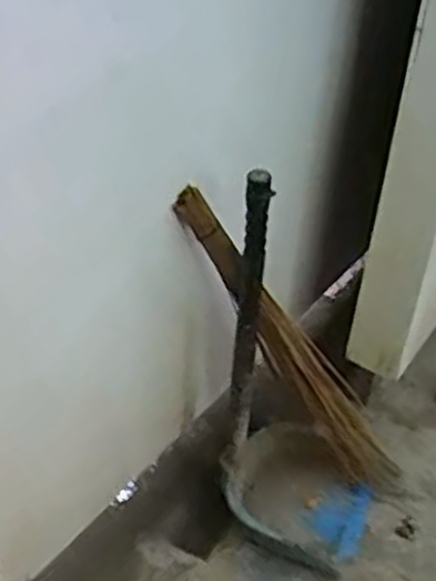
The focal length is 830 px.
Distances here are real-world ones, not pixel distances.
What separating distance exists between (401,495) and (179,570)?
1.268 feet

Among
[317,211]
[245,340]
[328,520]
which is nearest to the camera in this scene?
[245,340]

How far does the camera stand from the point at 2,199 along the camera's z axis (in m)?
1.261

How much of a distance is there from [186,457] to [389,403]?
1.613ft

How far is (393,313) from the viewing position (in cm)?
137.1

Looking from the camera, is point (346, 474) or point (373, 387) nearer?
point (346, 474)

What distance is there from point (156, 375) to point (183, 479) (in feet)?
0.587

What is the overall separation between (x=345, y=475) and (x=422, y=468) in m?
0.148

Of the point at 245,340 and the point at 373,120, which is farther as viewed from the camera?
the point at 373,120

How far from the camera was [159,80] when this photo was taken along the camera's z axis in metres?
1.129

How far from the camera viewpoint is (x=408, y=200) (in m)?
1.280

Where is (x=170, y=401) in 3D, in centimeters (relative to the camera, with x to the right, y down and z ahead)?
(-7.1, 16.6, 122.9)

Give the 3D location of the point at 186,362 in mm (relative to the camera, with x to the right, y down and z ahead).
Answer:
(-46, 106, 1225)

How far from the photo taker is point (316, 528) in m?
1.243

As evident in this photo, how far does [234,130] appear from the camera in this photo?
1084 millimetres

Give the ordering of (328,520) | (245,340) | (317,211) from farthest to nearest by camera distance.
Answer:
(317,211)
(328,520)
(245,340)

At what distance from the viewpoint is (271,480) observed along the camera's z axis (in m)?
1.279

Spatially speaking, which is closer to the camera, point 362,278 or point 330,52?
point 330,52

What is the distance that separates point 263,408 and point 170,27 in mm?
590

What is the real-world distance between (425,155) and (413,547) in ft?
1.940

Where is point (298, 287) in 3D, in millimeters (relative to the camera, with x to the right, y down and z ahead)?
(146, -4, 1494)

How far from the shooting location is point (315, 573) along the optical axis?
3.898ft

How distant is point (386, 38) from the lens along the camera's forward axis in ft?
3.932
